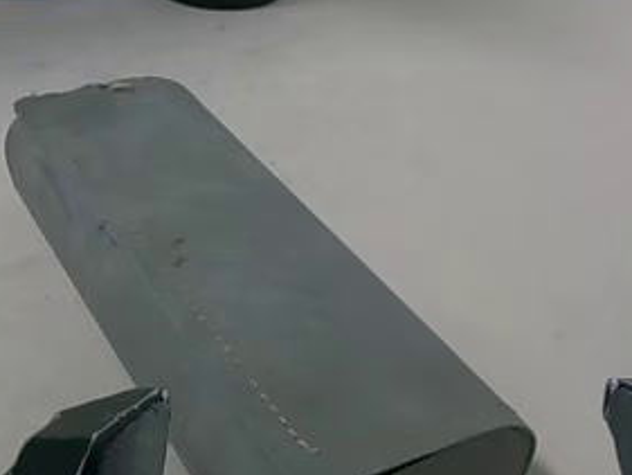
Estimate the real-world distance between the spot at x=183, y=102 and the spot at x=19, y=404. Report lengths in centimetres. 9.6 centimetres
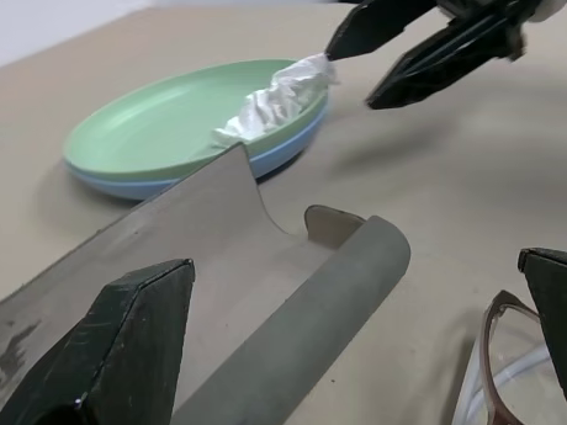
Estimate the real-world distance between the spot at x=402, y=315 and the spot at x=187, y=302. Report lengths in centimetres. 11.8 centimetres
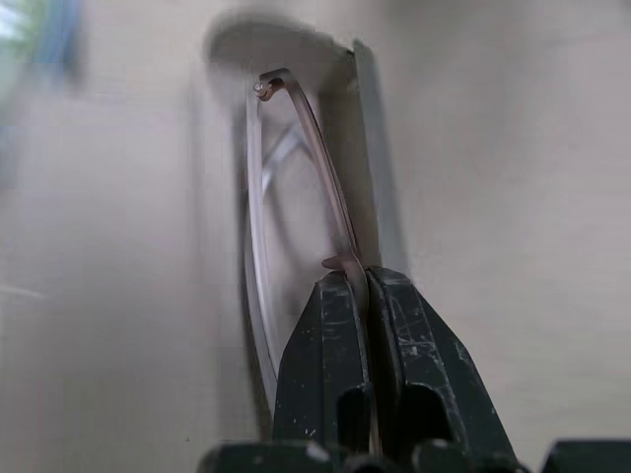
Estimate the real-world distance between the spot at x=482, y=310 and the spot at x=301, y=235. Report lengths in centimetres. 6.4 centimetres
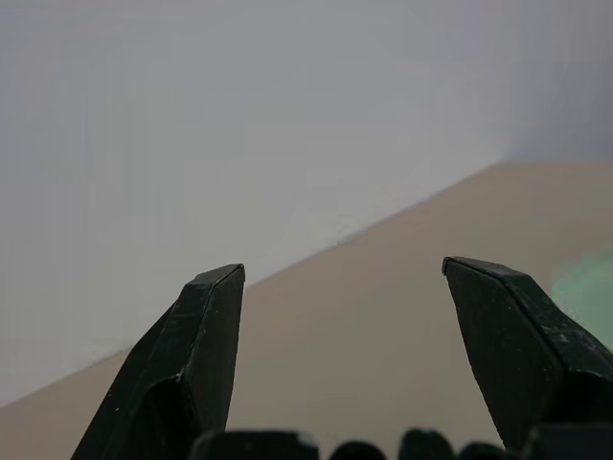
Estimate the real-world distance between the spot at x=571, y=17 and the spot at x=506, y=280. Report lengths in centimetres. 104.3 centimetres
